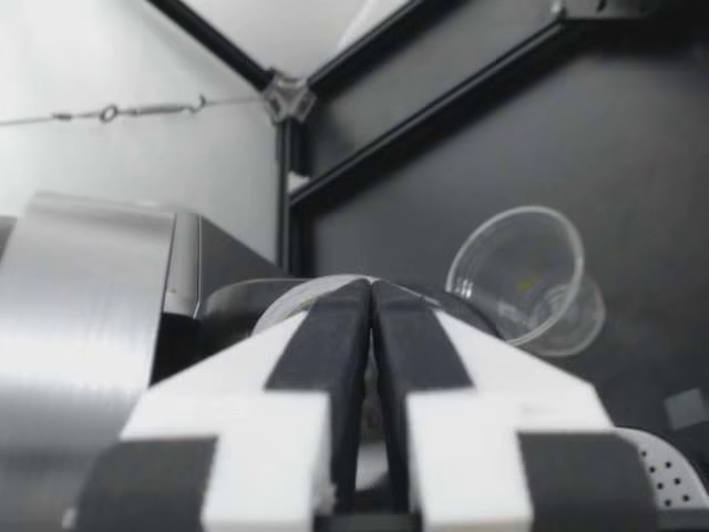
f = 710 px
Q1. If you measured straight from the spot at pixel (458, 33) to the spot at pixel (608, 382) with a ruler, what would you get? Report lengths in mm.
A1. Taking depth into account, the spot at pixel (458, 33) and the spot at pixel (608, 382) are 365 mm apart.

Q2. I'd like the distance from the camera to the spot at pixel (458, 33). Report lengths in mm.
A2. The estimated depth of the spot at pixel (458, 33) from the camera is 644 mm.

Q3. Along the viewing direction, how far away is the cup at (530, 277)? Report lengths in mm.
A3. The cup at (530, 277) lies at roughly 468 mm from the camera.

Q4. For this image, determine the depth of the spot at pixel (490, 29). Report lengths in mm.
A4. The camera's distance to the spot at pixel (490, 29) comes out to 616 mm.

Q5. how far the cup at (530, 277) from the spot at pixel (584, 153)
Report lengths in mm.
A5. In the real scene, the cup at (530, 277) and the spot at pixel (584, 153) are separated by 104 mm, point to point.

